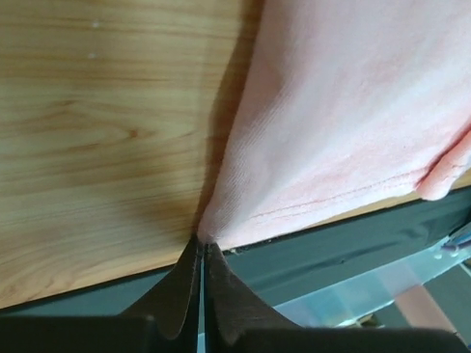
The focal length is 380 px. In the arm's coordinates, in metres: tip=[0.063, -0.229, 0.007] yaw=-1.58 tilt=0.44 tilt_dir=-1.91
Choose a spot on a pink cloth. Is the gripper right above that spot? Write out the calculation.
Pink cloth: at (373, 101)
Spot straight below the gripper: (200, 244)
Gap right in the image ≈ 0.053 m
Gap up in the image ≈ 0.060 m
Image right, in the arm's axes = (cos(yaw), sin(yaw)) = (cos(-1.58), sin(-1.58)) = (-0.009, -1.000)
Image up, in the arm's axes = (-sin(yaw), cos(yaw)) = (1.000, -0.009)
Move = gap right × image right + gap up × image up = 0.053 × (-0.009, -1.000) + 0.060 × (1.000, -0.009) = (0.060, -0.054) m
New position = tip + move = (0.063, -0.229) + (0.060, -0.054) = (0.123, -0.283) m
Length of the move = √(0.060² + (-0.054)²) = 0.081 m
Lined up (within 0.02 m)? 0.081 ≥ 0.02, so no
